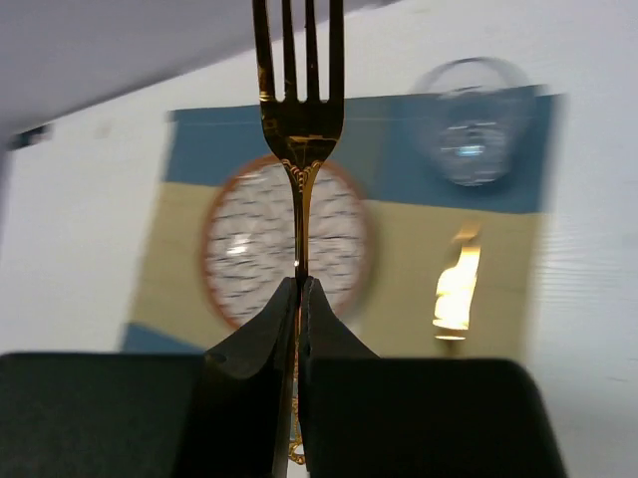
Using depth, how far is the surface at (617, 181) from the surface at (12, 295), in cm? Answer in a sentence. The surface at (12, 295) lies at a distance from the surface at (617, 181) of about 85 centimeters.
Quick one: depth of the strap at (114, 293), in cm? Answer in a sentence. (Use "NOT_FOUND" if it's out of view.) NOT_FOUND
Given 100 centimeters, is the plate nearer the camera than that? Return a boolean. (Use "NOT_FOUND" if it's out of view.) True
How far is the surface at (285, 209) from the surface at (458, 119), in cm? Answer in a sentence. The distance from the surface at (285, 209) to the surface at (458, 119) is 20 centimeters.
